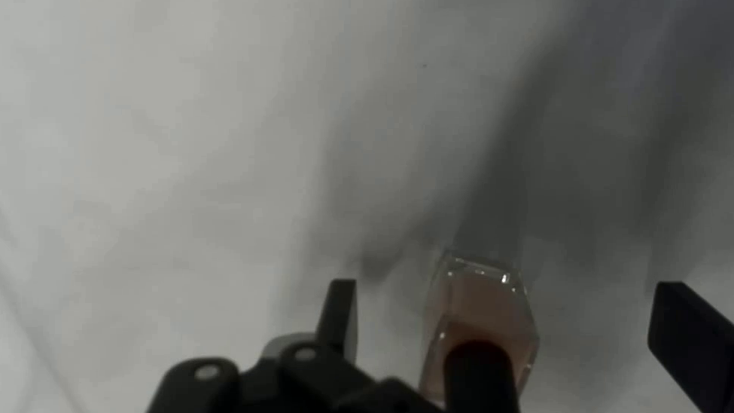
How far does the spot at column 165, row 52 lie from the point of view of this shot?
(a) 11.3 cm
(b) 17.1 cm
(b) 17.1 cm
Judge whether the spot at column 674, row 405 lies more than 8.2 cm away from the camera.
(a) Yes
(b) No
(a) Yes
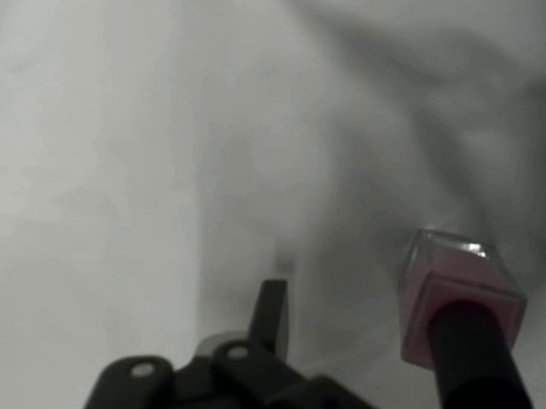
How far does the spot at column 6, row 128 lie from the point of view of this shot?
(a) 27.7 cm
(b) 40.4 cm
(c) 58.9 cm
(d) 19.0 cm
(d) 19.0 cm
Judge whether the spot at column 531, row 175 lies more than 30 cm away from the camera.
(a) Yes
(b) No
(b) No
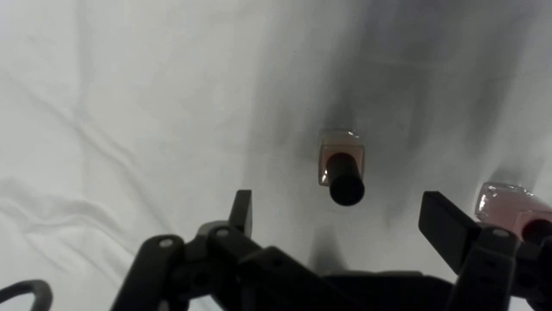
How far does the spot at column 325, row 103 lie from the point of view of this shot?
(a) 47.5 cm
(b) 22.3 cm
(b) 22.3 cm
Judge whether the spot at column 33, row 247 lies more than 15 cm away from the camera.
(a) Yes
(b) No
(a) Yes
